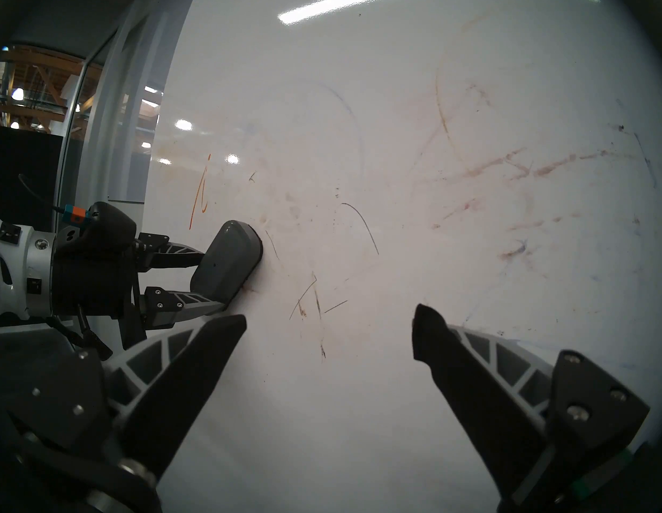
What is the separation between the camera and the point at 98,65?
1.275m

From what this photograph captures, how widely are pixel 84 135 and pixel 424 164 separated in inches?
72.03

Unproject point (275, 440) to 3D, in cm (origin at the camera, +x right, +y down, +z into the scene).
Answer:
(-6.4, 21.5, 28.4)

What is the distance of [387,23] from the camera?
0.214m

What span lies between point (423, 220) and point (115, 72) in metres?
1.941

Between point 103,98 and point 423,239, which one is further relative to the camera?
point 103,98

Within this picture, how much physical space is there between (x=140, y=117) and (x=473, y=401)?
5.220 ft

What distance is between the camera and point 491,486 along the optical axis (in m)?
0.175

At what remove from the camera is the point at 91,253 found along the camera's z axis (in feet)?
0.608

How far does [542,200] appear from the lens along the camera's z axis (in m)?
0.164

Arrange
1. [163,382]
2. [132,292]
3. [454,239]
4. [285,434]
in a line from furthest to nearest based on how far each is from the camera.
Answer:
[285,434]
[132,292]
[454,239]
[163,382]

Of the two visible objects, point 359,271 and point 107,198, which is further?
point 107,198

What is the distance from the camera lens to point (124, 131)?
1.170 metres

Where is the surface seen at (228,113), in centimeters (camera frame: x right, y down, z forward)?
(-13.4, -18.6, 31.7)

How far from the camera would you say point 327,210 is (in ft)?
0.816

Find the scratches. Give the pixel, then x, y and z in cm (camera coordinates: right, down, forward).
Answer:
(316,306), at (-1.4, 4.9, 25.6)

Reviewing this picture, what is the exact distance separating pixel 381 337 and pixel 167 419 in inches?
7.26

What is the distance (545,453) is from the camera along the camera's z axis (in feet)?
0.142
